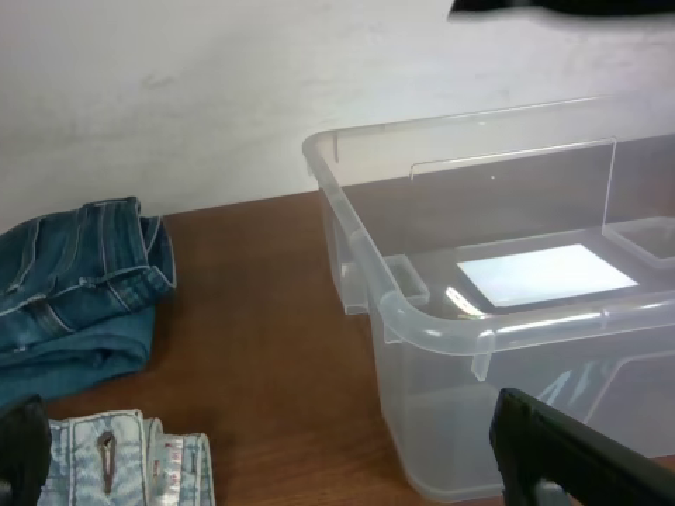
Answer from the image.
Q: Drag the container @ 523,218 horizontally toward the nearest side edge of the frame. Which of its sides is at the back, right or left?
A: left
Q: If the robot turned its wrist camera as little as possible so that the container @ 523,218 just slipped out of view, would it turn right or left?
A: left
